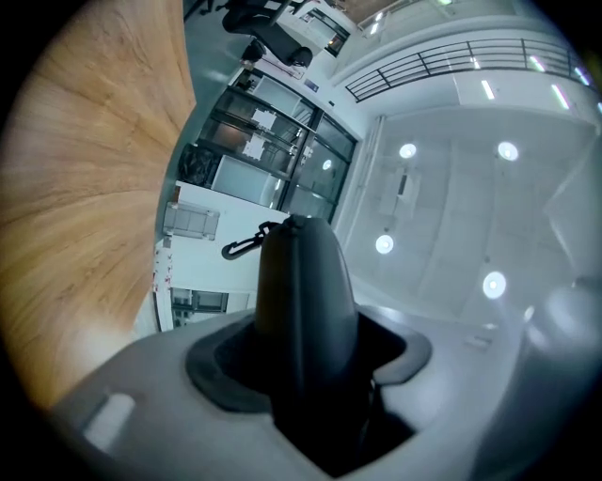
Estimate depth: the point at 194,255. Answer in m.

2.40 m

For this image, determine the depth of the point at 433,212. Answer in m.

2.77 m

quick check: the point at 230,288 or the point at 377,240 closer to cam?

the point at 230,288

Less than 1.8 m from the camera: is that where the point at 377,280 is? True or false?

false

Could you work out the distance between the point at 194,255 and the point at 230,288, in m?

1.16 m

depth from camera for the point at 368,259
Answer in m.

3.91 m

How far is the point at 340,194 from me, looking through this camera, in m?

4.49 m

